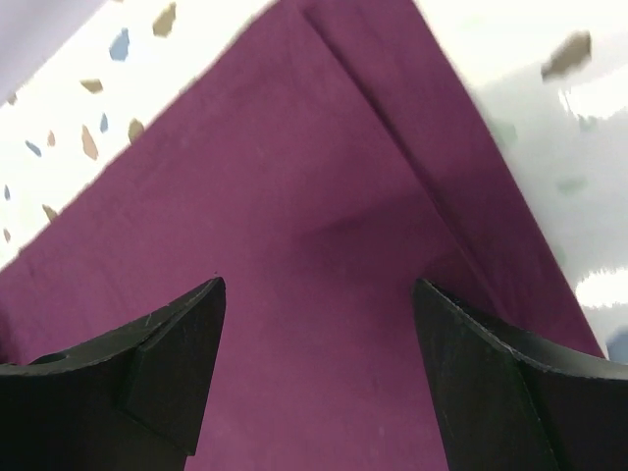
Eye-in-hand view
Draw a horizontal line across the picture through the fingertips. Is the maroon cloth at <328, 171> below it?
No.
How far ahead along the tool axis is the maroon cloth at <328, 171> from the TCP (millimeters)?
42 millimeters.
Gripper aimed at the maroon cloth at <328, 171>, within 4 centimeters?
Yes.
